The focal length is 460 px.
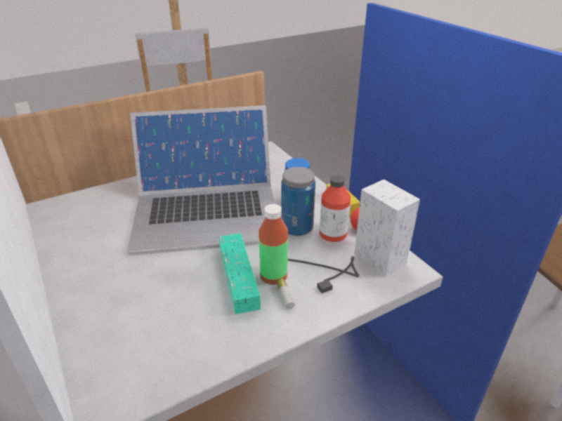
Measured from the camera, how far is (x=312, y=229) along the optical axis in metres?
1.062

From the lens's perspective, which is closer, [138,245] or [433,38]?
[138,245]

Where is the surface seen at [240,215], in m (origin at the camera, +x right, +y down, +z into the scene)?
(-0.096, 0.011, 1.089)

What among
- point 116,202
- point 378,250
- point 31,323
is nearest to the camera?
point 31,323

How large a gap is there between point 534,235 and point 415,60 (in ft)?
1.836

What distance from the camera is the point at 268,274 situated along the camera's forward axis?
89.9 cm

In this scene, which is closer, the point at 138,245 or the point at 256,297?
the point at 256,297

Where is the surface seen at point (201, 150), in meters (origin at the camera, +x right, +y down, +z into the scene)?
(-0.200, -0.152, 1.164)

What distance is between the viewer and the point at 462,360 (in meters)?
1.469

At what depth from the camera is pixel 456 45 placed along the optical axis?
3.761 feet

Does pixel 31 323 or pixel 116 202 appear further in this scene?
pixel 116 202

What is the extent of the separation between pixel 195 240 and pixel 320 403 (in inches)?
37.40

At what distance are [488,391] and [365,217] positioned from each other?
1163 mm

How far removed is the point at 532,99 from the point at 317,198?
0.534 meters

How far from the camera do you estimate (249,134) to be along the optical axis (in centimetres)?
117.3

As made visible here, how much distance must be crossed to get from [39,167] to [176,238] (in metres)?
0.459

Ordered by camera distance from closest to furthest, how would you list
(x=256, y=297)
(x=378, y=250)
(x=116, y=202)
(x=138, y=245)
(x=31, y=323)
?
1. (x=31, y=323)
2. (x=256, y=297)
3. (x=378, y=250)
4. (x=138, y=245)
5. (x=116, y=202)

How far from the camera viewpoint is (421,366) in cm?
167.3

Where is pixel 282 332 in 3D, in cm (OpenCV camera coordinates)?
(0.3, 21.6, 81.5)

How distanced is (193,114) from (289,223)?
382mm

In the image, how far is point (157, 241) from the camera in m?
1.007

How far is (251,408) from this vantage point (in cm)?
163.1

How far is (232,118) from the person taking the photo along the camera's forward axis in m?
1.163
